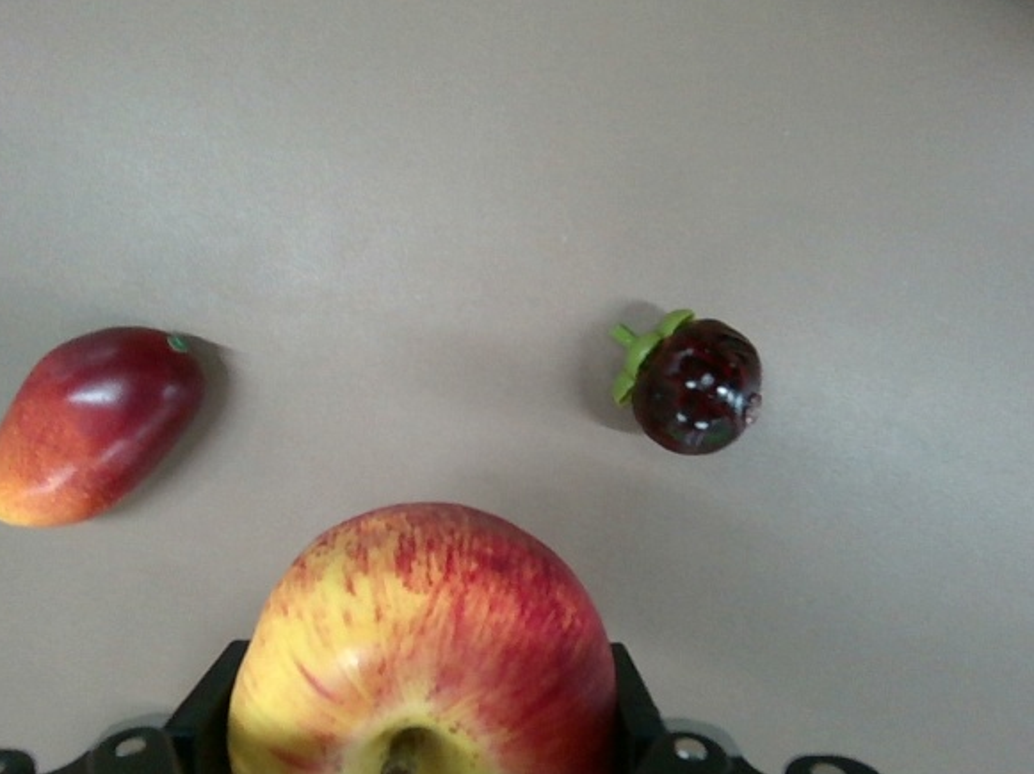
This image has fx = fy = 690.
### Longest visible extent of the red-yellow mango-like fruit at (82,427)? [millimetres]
110 millimetres.

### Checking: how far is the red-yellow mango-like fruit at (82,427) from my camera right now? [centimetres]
29.3 centimetres.

